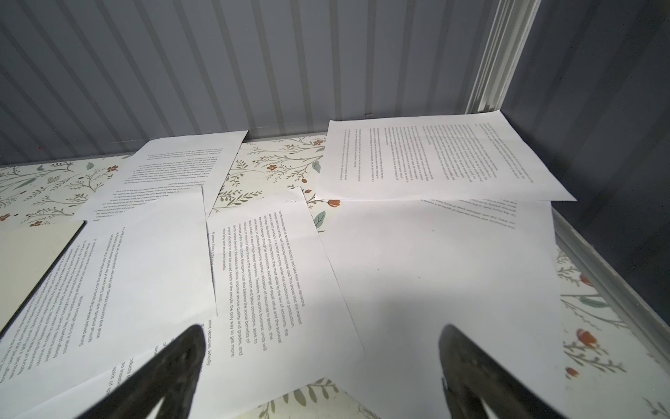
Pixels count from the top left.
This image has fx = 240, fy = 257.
Q1. In this image, is the files @ <435, 271> less than 0.1 m from the tips of the fingers?
A1. no

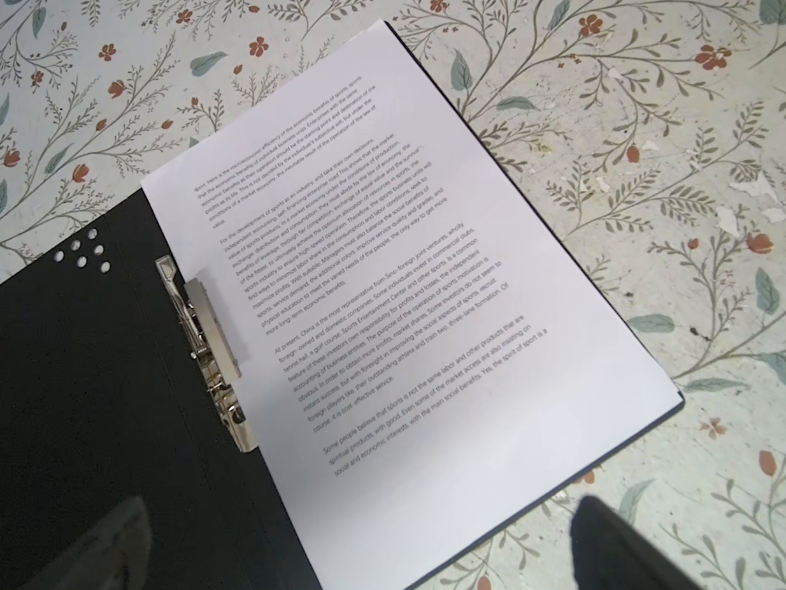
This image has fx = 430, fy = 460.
Q2. In this image, is the folder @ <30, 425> less than 0.2 m from the tips of the fingers?
A2. no

